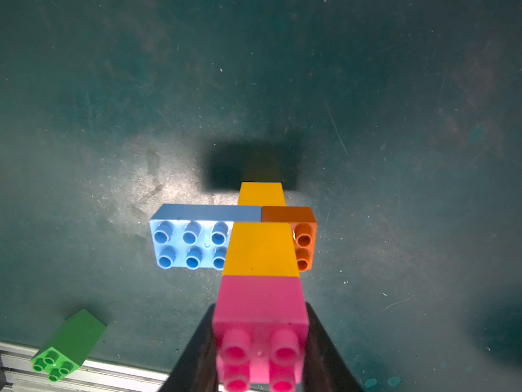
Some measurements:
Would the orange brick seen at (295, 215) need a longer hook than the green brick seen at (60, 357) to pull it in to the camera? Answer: no
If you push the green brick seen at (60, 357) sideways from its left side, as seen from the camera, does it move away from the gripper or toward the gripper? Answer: toward the gripper
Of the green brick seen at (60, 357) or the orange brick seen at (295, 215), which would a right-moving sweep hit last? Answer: the orange brick
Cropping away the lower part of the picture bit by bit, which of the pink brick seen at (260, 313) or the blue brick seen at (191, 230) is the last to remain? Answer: the blue brick
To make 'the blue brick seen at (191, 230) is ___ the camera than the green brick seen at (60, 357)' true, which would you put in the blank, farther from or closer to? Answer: closer to
